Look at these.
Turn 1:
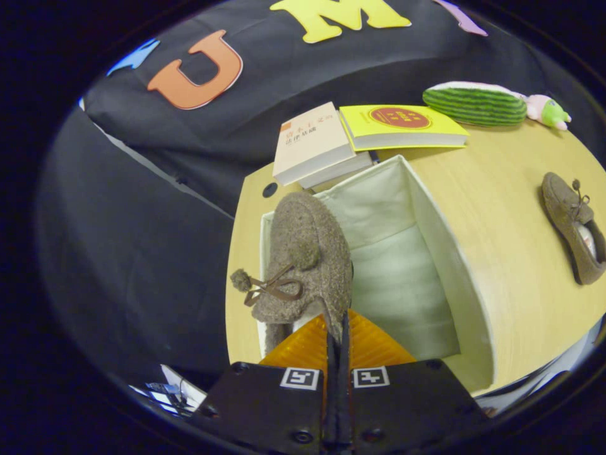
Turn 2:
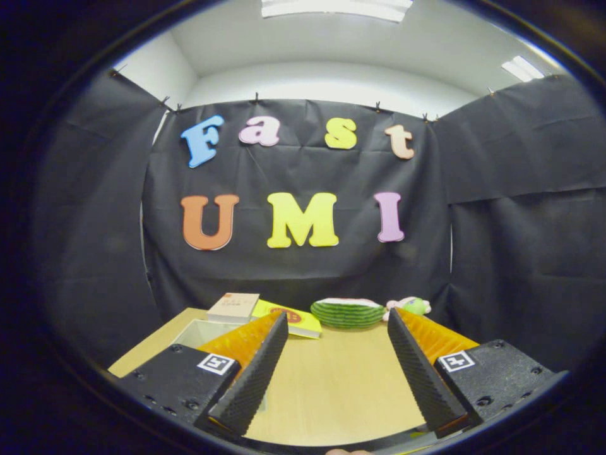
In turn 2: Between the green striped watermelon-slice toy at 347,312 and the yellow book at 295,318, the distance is 0.206 m.
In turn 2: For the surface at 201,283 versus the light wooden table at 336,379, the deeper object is the surface at 201,283.
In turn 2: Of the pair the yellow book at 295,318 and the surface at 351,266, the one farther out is the surface at 351,266.
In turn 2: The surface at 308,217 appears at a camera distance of 1.057 m.
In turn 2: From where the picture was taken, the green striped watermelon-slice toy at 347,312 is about 0.704 m away.
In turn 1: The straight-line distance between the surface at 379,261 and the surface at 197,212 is 0.785 m.
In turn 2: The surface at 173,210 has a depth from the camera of 1.027 m.
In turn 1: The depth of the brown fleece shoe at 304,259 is 0.140 m.
